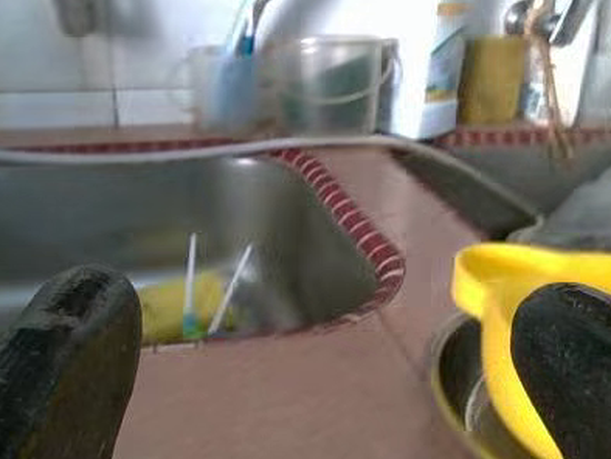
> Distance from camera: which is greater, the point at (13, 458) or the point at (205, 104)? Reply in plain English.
That would be the point at (205, 104).
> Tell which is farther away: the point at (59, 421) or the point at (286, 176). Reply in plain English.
My answer is the point at (286, 176).
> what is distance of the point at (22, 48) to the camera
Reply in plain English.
It's roughly 599 mm from the lens.
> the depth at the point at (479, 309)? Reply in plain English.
Depth: 232 mm.
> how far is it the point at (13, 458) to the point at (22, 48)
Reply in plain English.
roughly 627 mm
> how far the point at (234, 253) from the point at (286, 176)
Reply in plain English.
I'd say 100 mm.
